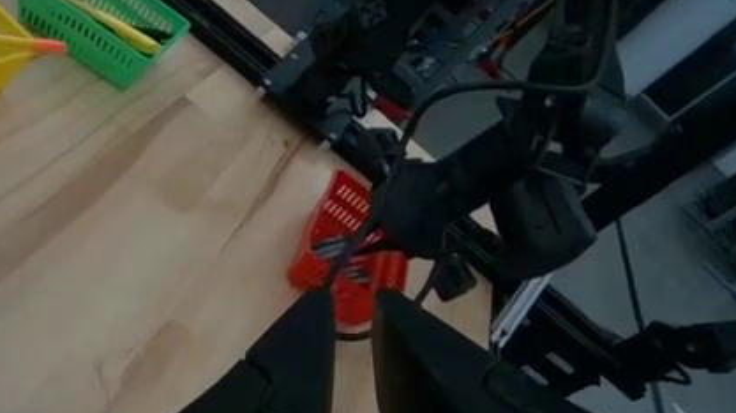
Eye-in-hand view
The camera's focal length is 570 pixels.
How far does the camera sit from the surface at column 719, row 329?
A. 25.3 cm
B. 79.2 cm
C. 14.3 cm
D. 44.8 cm
B
In this picture, how far from the camera is the surface at column 482, row 256?
A. 54.3 cm
B. 82.3 cm
B
Could you estimate how far the surface at column 608, row 205 is from the camera?
A. 16.5 cm
B. 7.9 cm
C. 72.3 cm
D. 34.5 cm
C
Work out whether the surface at column 696, row 67 or the surface at column 334, row 217 is the more distant one.
A. the surface at column 334, row 217
B. the surface at column 696, row 67
B
What is the Euclidean distance between the surface at column 696, row 67 and the surface at column 608, row 205?
A. 251.9 cm
B. 510.0 cm
B
What depth does the camera see the surface at column 442, row 311 at?
A. 70.4 cm
B. 120.2 cm
A
